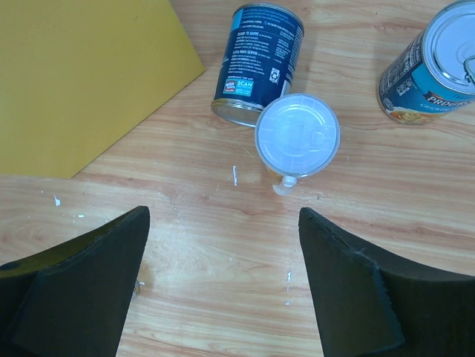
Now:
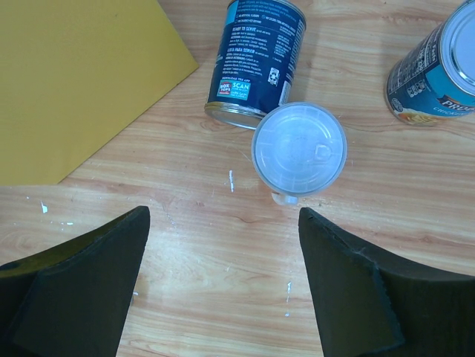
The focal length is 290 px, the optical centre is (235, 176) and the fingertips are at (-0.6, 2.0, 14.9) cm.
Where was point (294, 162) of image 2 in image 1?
[292, 146]
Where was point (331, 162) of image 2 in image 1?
[326, 147]
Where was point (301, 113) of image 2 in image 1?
[299, 103]
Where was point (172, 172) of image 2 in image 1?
[179, 168]
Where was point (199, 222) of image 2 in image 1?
[204, 214]
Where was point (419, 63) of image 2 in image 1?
[406, 64]
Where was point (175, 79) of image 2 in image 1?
[184, 80]
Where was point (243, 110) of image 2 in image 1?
[246, 105]
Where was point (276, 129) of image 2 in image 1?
[277, 116]
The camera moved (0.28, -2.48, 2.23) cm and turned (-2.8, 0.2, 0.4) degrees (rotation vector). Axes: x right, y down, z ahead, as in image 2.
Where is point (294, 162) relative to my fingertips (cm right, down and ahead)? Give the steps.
Match in image 1: (292, 146)
Lens distortion: small
With the camera's turn undone = (292, 146) rotated by (2.8, -0.2, -0.4) degrees = (291, 131)
Shift in y = 131 - 162 = -31 px
Pixels from centre = 131 - 176 = -45 px
Depth = (focal length × move down - pixels from centre × move ahead) / shift = (290 × (-2.48) - (-45) × 2.23) / (-31) = (-719.2 - (-100.35)) / (-31) = -618.85 / (-31) = 20.0 cm
Right of the camera = (x - centre x) × depth / focal length = (294 - 235) × 20.0 / 290 = 4.1 cm
Down from the camera = (y - centre y) × depth / focal length = (162 - 176) × 20.0 / 290 = -1.0 cm
Offset = (right, down, depth) - fingertips = (4.1, -1.0, 20.0) - (-0.6, 2.0, 14.9) = (4.7, -3.0, 5.1) cm
Is that point where the fingertips would close? no
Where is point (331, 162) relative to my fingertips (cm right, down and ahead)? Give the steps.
Match in image 1: (326, 147)
Lens distortion: small
With the camera's turn undone = (326, 147) rotated by (2.8, -0.2, -0.4) degrees = (325, 132)
Shift in y = 132 - 162 = -30 px
Pixels from centre = 132 - 176 = -44 px
Depth = (focal length × move down - pixels from centre × move ahead) / shift = (290 × (-2.48) - (-44) × 2.23) / (-30) = (-719.2 - (-98.12)) / (-30) = -621.08 / (-30) = 20.7 cm
Right of the camera = (x - centre x) × depth / focal length = (331 - 235) × 20.7 / 290 = 6.9 cm
Down from the camera = (y - centre y) × depth / focal length = (162 - 176) × 20.7 / 290 = -1.0 cm
Offset = (right, down, depth) - fingertips = (6.9, -1.0, 20.7) - (-0.6, 2.0, 14.9) = (7.5, -3.0, 5.8) cm
Is that point where the fingertips would close? no
